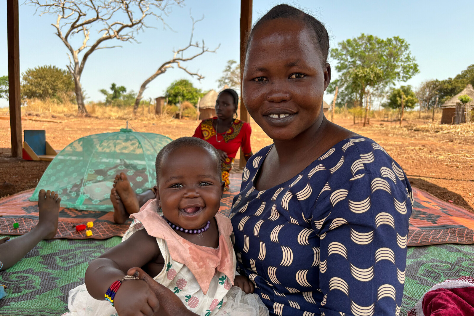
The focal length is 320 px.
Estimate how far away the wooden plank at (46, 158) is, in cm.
690.2
